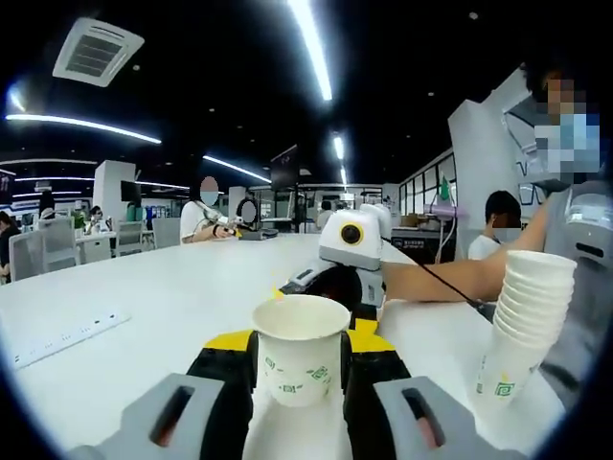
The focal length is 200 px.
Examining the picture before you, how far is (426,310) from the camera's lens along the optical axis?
0.988 ft

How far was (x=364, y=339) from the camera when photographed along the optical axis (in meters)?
0.097

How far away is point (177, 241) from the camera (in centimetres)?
150.5

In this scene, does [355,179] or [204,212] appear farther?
[355,179]

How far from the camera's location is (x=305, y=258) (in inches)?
29.51

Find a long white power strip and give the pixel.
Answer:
[62,335]

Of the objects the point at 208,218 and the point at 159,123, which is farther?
the point at 159,123

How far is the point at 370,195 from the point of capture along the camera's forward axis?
572.9cm

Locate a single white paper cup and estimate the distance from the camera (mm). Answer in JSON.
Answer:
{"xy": [298, 360], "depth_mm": 109}

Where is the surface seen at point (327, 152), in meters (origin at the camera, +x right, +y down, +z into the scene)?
(0.576, -2.295, 4.967)

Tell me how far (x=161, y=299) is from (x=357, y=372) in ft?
1.282

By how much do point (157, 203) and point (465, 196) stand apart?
7.601 meters

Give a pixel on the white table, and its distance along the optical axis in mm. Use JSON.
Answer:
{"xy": [173, 307], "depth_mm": 290}

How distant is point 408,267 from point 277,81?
2972mm

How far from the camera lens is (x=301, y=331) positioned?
0.495 feet

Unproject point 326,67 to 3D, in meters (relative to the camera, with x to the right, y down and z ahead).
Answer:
(0.233, -1.916, 1.637)

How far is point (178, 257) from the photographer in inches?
27.93

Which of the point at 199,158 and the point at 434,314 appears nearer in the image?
the point at 434,314

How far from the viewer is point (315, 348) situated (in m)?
0.109

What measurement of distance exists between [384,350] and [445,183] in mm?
3160
